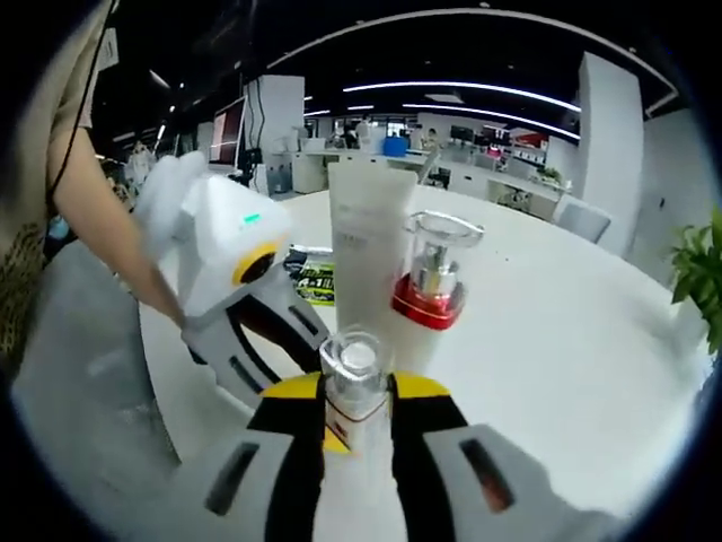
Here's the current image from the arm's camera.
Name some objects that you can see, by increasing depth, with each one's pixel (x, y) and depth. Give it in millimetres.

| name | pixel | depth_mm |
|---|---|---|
| white squeeze tube | [370, 202] | 130 |
| computer monitor | [229, 121] | 589 |
| white office chair | [431, 159] | 2025 |
| computer monitor | [495, 136] | 3607 |
| computer monitor | [480, 139] | 3893 |
| computer monitor | [461, 133] | 4102 |

